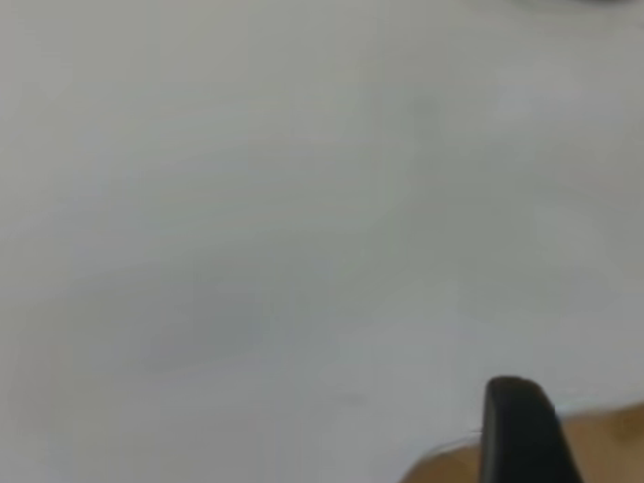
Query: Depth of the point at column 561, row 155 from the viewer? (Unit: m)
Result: 0.550
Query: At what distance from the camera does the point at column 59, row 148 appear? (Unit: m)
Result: 0.547
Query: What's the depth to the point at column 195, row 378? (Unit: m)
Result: 0.481
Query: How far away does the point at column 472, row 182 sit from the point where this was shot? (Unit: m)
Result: 0.540
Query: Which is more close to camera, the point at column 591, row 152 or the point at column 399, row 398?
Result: point at column 399, row 398
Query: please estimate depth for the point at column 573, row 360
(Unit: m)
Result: 0.488
